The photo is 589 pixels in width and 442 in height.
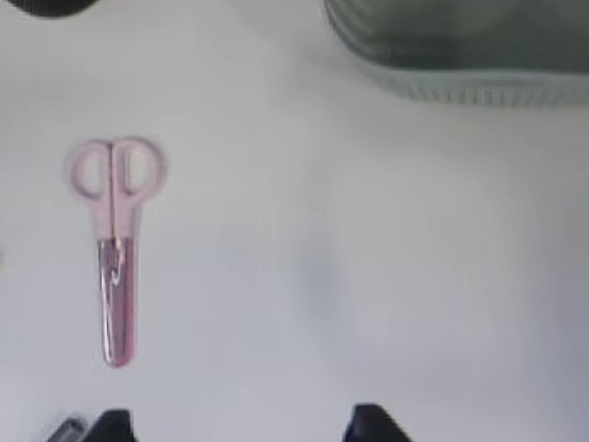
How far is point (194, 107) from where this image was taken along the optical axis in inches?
17.21

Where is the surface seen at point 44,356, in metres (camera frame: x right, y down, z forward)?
(-0.136, 0.073, 0.435)

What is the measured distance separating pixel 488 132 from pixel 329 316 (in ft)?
0.385

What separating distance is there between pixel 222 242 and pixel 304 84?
0.092 m

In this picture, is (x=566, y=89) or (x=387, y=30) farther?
(x=387, y=30)

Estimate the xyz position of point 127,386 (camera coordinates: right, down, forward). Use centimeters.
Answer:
(-8.8, 8.7, 42.4)

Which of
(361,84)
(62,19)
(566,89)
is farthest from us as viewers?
(62,19)

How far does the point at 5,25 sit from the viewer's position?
46.7 centimetres

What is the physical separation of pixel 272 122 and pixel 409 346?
13.3cm

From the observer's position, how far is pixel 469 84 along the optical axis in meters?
0.352

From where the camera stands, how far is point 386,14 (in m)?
0.420

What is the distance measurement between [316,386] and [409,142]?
0.129 metres

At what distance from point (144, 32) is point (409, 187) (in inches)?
6.63

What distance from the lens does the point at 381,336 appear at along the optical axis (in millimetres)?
402

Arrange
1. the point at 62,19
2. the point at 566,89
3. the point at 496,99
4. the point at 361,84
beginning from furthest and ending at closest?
the point at 62,19, the point at 361,84, the point at 496,99, the point at 566,89

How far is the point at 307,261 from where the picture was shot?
414mm

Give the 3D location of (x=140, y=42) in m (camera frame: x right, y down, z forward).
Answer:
(-0.084, -0.097, 0.448)

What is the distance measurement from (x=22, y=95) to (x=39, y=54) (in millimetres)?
25

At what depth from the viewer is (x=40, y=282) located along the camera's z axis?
1.448 ft

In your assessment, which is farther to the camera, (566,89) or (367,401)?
(367,401)

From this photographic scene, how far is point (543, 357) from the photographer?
386 millimetres

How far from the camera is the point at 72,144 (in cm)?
44.8
